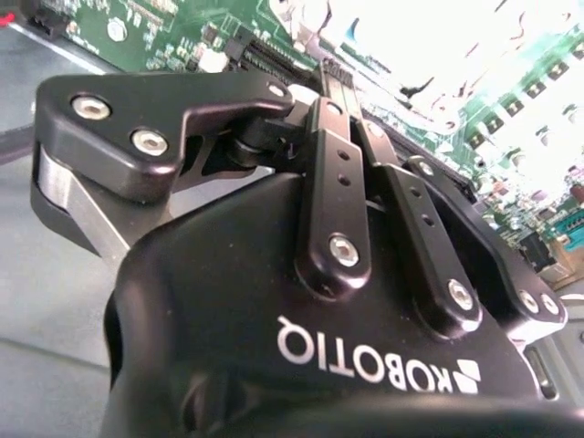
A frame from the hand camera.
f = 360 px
distance from camera to the point at (225, 57)?
14.1 centimeters
So how far away from us is the point at (77, 104) in this picture?
8.4 centimeters
What's the distance to the point at (213, 67) from the camera position?
14.4 centimeters
Q: distance between the point at (240, 376) and the point at (77, 104)?
7.2 centimeters
Depth estimate for the point at (440, 307), please.
7.9 centimeters
Tell me which of the point at (89, 94) and the point at (179, 322) sits nearer to the lens.
The point at (179, 322)
how far the point at (89, 94) from the point at (213, 67)
6.6 centimeters
